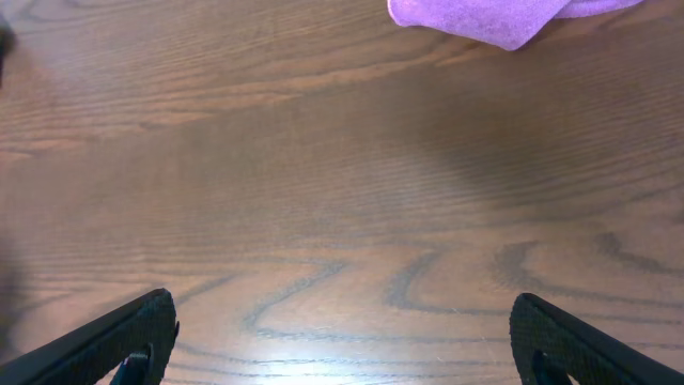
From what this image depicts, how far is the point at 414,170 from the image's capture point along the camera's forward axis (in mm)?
318

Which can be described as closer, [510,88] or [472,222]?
[472,222]

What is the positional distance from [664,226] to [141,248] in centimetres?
47.1

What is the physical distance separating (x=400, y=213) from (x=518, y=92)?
0.154 metres

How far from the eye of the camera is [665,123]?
0.278 metres

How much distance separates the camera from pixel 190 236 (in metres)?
0.357

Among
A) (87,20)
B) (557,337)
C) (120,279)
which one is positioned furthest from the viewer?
(87,20)

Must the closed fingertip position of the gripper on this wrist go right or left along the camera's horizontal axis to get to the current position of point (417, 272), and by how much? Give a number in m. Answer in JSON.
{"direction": "right", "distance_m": 0.067}

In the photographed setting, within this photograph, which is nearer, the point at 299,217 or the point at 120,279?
the point at 299,217

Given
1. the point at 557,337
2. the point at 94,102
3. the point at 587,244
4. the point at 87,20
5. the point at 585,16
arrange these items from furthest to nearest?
the point at 87,20
the point at 94,102
the point at 585,16
the point at 587,244
the point at 557,337

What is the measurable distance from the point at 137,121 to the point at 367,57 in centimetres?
28.3

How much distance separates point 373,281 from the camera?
30.2 cm

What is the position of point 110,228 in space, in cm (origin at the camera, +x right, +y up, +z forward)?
(-25.5, -4.2, 38.5)

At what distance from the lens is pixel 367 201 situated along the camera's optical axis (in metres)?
0.321

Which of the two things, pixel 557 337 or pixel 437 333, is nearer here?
pixel 557 337

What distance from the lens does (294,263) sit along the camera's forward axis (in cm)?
32.3

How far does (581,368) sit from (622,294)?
0.254 m

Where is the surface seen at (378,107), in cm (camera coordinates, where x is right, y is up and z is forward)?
(4.0, 8.2, 34.3)

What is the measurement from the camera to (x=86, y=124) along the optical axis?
43.5cm

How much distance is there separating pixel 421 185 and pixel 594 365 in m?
0.254

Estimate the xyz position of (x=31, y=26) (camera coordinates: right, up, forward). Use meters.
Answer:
(-0.459, 0.246, 0.514)

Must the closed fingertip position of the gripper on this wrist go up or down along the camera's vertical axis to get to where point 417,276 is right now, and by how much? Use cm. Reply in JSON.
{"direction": "down", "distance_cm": 3.8}

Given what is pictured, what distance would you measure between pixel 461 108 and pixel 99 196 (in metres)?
0.408

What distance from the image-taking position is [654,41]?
0.970ft

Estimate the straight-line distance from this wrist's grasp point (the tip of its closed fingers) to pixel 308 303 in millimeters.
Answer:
227

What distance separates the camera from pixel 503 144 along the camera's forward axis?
0.304 m

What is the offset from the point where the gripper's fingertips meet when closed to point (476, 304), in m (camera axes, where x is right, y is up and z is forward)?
(0.111, -0.056, 0.183)
